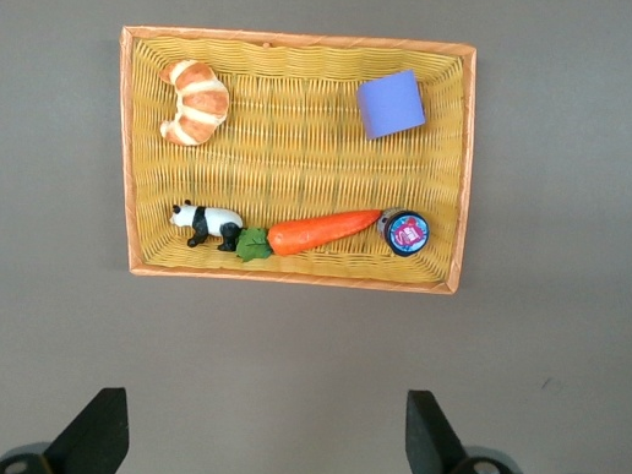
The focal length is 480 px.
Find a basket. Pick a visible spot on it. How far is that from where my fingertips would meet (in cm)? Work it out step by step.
Where the fingertips would meet: at (266, 418), depth ≈ 16.4 cm
Basket: at (290, 154), depth ≈ 60.1 cm
Ahead = object depth − fingertip depth = 60.1 − 16.4 = 43.7 cm
Right of the fingertips ≈ 0.3 cm
Down from the fingertips ≈ -16.9 cm
Distance = √(ahead² + right² + down²) = √(43.7² + 0.3² + (-16.9)²) = 46.9 cm
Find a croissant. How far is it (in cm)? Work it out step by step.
Location: (203, 99)
Edge pixels: (193, 60), (195, 144)
Size in pixels = √((195 − 193)² + (144 − 60)²) = 84 px
True size ≈ 9.6 cm
Distance = focal length × true size ÷ size in pixels = 480 × 9.6 ÷ 84 = 54.9 cm
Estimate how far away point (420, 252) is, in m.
0.596
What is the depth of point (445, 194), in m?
0.568
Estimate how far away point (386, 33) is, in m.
0.578
